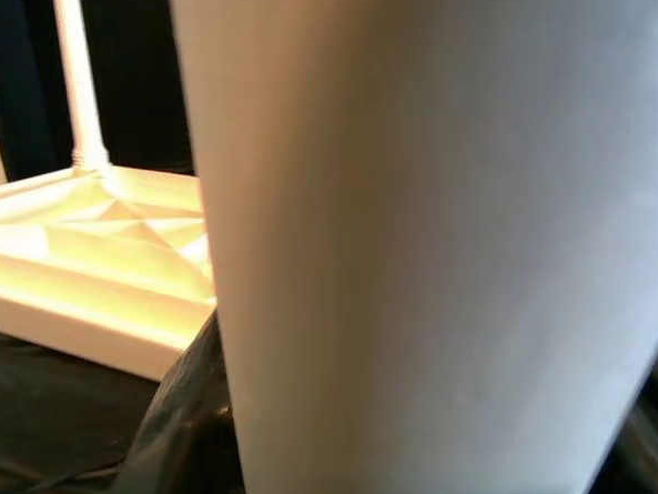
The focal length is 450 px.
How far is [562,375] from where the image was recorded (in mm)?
54

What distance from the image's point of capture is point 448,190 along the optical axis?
4.5 centimetres

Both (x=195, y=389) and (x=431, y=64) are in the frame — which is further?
(x=195, y=389)

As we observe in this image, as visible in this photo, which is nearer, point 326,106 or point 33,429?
point 326,106

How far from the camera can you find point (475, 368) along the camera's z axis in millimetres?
53

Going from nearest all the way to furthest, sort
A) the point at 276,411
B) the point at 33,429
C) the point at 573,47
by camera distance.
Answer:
the point at 573,47, the point at 276,411, the point at 33,429

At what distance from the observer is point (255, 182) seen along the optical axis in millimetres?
50

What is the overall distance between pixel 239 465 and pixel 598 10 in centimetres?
7.1

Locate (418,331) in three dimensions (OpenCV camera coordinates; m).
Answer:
(0.010, 0.010, 0.051)

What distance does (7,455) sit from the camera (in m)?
0.238

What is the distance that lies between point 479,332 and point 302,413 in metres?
0.026

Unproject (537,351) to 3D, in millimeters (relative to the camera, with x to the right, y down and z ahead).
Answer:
(25, 12, 52)

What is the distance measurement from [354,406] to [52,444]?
255mm

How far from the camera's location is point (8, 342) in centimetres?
31.8

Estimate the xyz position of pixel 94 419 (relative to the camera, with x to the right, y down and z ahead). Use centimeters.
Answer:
(-13.4, 9.8, 25.8)

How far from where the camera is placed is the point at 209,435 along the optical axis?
6.3cm

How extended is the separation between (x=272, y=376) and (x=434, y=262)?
26mm

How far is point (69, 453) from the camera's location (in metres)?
0.238

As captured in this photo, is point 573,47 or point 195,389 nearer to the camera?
point 573,47

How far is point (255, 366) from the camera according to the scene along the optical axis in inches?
2.35

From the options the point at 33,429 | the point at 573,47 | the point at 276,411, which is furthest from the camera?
the point at 33,429
